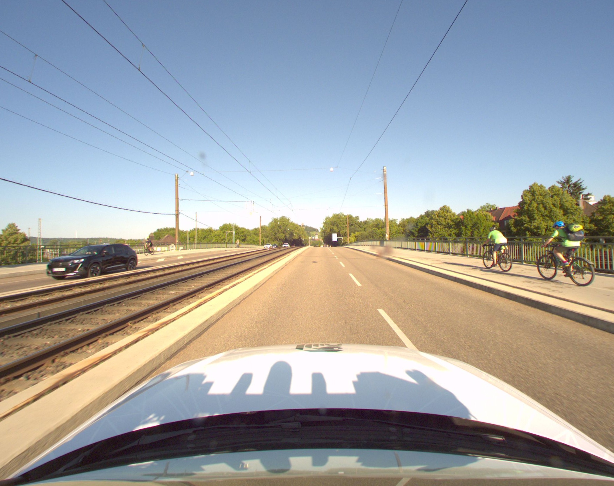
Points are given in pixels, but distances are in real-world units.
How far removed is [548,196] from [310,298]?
7012 centimetres

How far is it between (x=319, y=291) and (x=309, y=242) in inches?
2090

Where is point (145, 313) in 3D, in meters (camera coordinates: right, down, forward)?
(-3.09, 1.33, 5.55)

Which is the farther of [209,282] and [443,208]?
[443,208]

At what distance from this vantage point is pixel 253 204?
4164 cm

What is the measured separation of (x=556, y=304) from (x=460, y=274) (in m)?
4.38

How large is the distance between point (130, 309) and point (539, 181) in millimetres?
76951

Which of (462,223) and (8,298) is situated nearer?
(8,298)

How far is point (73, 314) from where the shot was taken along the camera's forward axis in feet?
18.7

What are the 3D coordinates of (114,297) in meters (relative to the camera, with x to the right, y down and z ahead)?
(-4.96, 1.38, 7.49)

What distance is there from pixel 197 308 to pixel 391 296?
455 centimetres

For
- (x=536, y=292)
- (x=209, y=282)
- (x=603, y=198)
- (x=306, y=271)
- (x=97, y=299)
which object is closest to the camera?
(x=536, y=292)

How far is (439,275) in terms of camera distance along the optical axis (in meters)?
10.7

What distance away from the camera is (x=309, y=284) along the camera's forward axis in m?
9.20

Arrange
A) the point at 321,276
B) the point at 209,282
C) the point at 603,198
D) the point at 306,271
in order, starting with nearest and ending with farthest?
the point at 209,282 < the point at 321,276 < the point at 306,271 < the point at 603,198

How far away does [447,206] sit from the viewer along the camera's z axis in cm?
7677

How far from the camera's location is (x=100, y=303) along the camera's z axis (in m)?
6.44

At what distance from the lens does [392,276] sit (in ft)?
34.9

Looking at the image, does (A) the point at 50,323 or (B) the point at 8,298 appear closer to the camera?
(A) the point at 50,323

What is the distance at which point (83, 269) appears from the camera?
44.6 ft

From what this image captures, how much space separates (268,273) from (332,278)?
249 cm

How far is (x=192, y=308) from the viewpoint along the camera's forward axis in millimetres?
5636

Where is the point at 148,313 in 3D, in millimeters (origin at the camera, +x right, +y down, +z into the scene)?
(-3071, 1348, 5637)
